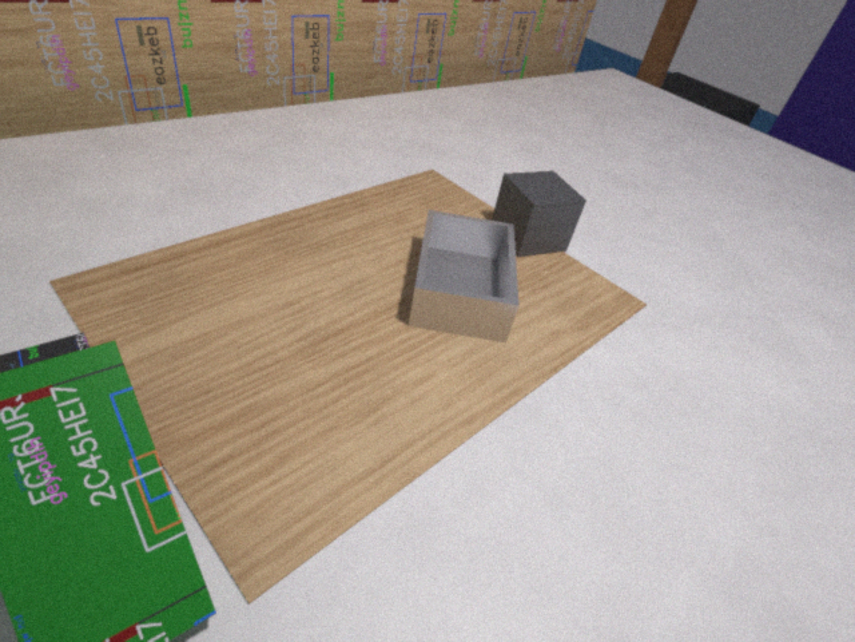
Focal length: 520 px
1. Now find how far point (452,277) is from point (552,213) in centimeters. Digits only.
11
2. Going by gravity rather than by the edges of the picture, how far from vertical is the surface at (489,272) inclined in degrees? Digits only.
90
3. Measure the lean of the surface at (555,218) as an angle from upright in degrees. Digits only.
0
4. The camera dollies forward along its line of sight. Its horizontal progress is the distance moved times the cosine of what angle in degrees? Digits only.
42
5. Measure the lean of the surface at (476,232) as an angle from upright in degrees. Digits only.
0
